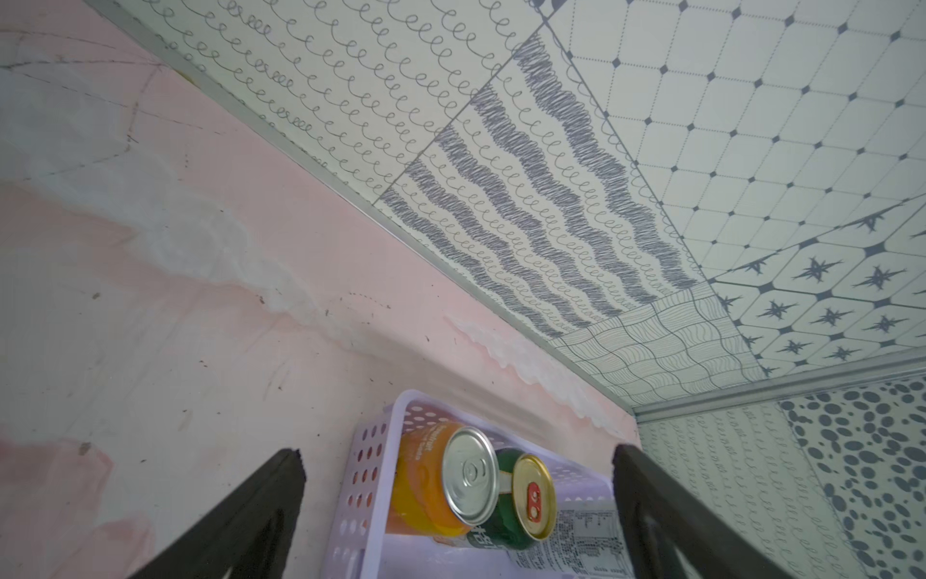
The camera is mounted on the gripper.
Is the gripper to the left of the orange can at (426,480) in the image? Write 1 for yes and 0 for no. 0
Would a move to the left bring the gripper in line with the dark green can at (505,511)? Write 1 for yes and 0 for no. 0
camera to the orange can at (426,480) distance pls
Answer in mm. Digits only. 206
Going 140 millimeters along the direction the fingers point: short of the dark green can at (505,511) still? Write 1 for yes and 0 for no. 0
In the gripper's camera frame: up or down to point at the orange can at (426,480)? down
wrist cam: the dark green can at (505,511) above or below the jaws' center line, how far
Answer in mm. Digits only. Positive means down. 156
